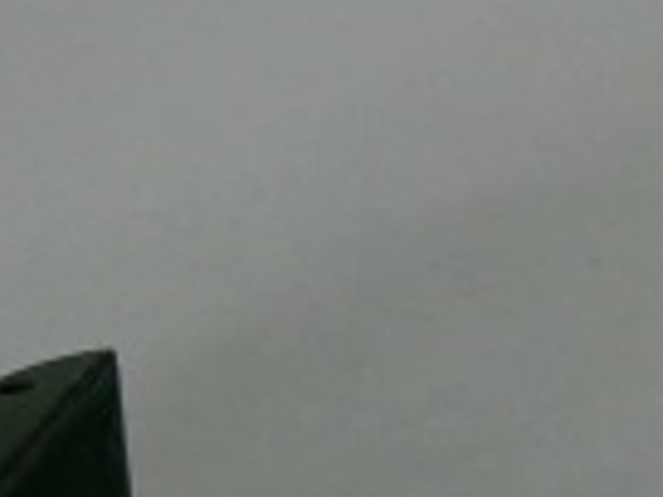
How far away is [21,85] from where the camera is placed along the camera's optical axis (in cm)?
19.7

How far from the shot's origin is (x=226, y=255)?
166 millimetres

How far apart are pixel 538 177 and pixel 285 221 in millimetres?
40

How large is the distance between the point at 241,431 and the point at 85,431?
5.9 centimetres

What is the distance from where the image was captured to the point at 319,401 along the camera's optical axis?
0.487 feet

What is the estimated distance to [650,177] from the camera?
16.1 centimetres

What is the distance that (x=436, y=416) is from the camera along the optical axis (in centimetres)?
14.4

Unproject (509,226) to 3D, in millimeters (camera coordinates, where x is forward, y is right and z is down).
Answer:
(160, 27, -3)

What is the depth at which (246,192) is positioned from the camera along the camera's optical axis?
17.4 centimetres

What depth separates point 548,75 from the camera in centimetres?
17.7

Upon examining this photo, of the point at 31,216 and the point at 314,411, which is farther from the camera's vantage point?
the point at 31,216

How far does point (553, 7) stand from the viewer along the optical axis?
7.34 inches

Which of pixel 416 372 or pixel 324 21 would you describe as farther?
pixel 324 21

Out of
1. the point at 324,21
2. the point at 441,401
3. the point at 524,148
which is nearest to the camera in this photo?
the point at 441,401

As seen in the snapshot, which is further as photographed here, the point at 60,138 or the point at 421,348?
the point at 60,138

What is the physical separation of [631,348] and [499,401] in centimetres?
2.0

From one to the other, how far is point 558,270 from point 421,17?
60 millimetres

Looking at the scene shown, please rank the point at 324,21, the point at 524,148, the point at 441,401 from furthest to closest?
the point at 324,21 → the point at 524,148 → the point at 441,401

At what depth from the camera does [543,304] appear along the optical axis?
151mm

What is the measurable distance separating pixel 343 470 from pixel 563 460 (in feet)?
0.097

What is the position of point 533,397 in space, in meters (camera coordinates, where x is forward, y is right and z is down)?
(0.143, 0.028, 0.020)

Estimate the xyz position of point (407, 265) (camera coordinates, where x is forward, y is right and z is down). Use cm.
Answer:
(16.0, 1.2, 0.3)

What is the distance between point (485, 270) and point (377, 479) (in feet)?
0.119
